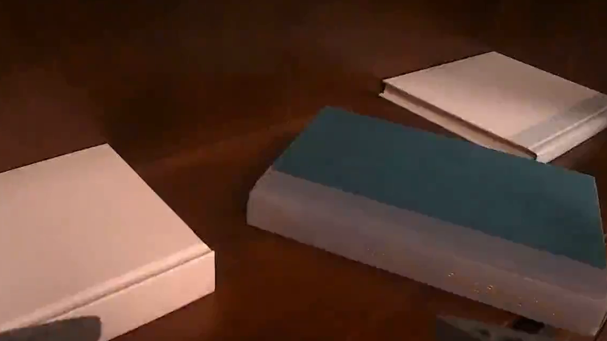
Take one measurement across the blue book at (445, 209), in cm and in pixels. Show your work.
Physical size: about 23.9 cm
Endpoints: (280, 155), (606, 262)
Size in pixels = sqrt((606 - 280)^2 + (262 - 155)^2) = 343 px
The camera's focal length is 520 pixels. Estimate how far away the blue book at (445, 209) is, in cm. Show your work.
Depth = focal length * physical size / size in pixels = 520 * 23.9 / 343 = 36.2 cm
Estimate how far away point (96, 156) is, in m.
0.39
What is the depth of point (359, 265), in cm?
35.2
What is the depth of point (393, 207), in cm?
35.7
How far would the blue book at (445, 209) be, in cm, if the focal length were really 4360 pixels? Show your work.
Depth = focal length * physical size / size in pixels = 4360 * 23.9 / 343 = 303.8 cm
